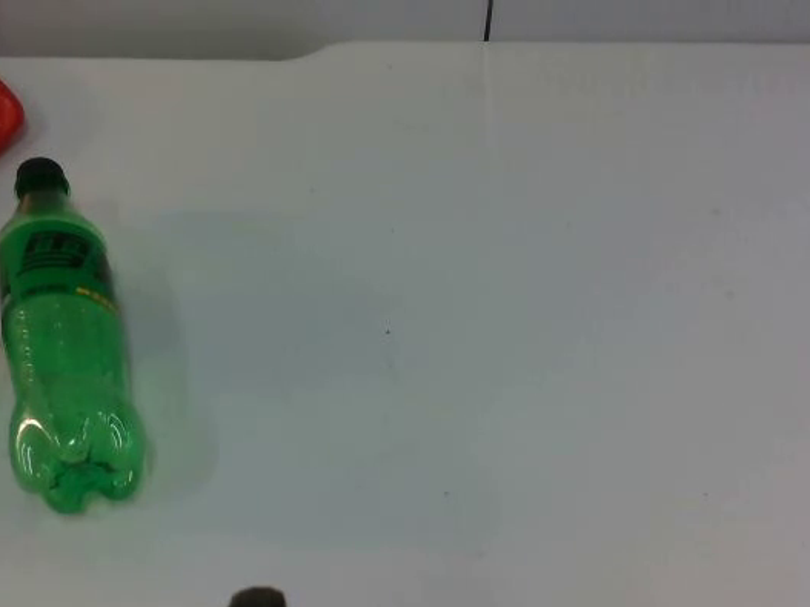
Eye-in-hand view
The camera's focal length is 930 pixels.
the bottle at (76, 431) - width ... 6 centimeters.
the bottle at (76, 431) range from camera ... 44 centimeters.
